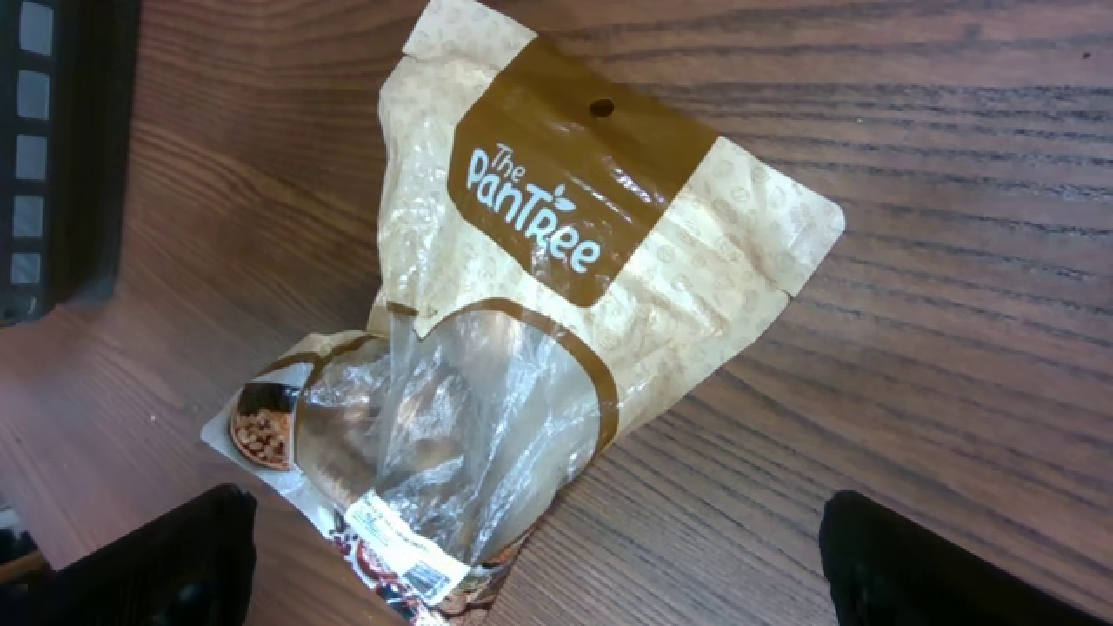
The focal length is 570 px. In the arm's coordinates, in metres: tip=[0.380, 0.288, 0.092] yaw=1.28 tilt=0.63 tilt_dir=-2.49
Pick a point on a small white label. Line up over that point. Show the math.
Small white label: at (409, 548)
Going straight down, the gripper lands at: (709, 400)
Gap right in the picture ≈ -0.099 m
Gap up in the picture ≈ -0.062 m
Picture right, in the arm's axes = (cos(yaw), sin(yaw)) = (cos(1.28), sin(1.28)) = (0.287, 0.958)
Picture up, in the arm's axes = (-sin(yaw), cos(yaw)) = (-0.958, 0.287)
Move = gap right · picture right + gap up · picture up = -0.099 · (0.287, 0.958) + (-0.062) · (-0.958, 0.287) = (0.031, -0.113) m
Target = tip + move = (0.380, 0.288) + (0.031, -0.113) = (0.411, 0.175) m
Length of the move = √(0.031² + (-0.113)²) = 0.117 m
Lined up before the move (within 0.02 m)? 0.117 ≥ 0.02, so no
